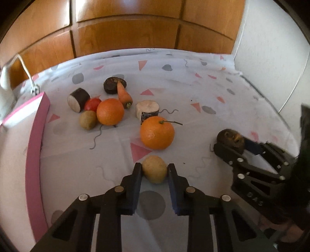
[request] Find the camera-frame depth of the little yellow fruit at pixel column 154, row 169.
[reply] 10.9 centimetres.
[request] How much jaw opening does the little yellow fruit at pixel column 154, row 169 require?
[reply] 2.9 centimetres.
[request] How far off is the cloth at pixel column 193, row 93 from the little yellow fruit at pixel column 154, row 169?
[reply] 19.5 centimetres.
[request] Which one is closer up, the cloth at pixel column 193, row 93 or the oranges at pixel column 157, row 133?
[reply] The oranges.
